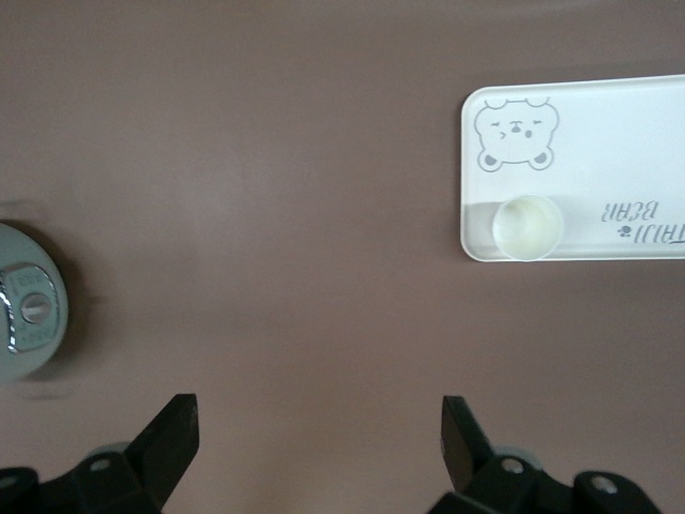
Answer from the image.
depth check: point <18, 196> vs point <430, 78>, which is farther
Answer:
I'd go with point <18, 196>.
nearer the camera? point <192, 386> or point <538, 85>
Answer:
Point <538, 85>, it seems.
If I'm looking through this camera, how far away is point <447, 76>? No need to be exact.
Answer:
Somewhere near 530 mm.
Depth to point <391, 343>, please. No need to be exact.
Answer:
It's 592 mm away.
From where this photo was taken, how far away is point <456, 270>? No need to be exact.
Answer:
About 565 mm.
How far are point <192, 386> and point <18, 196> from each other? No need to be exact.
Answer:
Somewhere around 397 mm.
